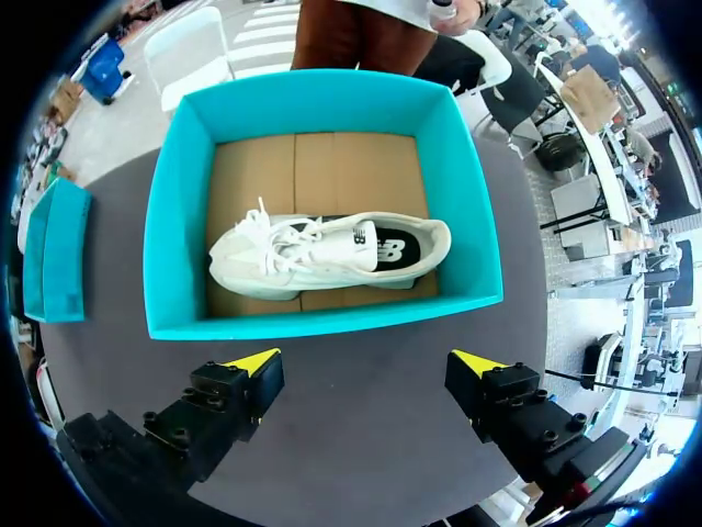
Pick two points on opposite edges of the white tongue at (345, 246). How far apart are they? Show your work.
Physical size ≈ 6.6 cm
Edges: (310, 246), (376, 246)
Size in pixels = 376 − 310 = 66 px
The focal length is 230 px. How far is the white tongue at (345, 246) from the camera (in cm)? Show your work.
Distance = focal length × physical size ÷ size in pixels = 230 × 6.6 ÷ 66 = 23.0 cm
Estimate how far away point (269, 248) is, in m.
0.223
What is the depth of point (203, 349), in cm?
27.4
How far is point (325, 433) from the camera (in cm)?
29.9
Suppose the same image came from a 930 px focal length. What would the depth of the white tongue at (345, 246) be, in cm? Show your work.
Distance = focal length × physical size ÷ size in pixels = 930 × 6.6 ÷ 66 = 93.0 cm
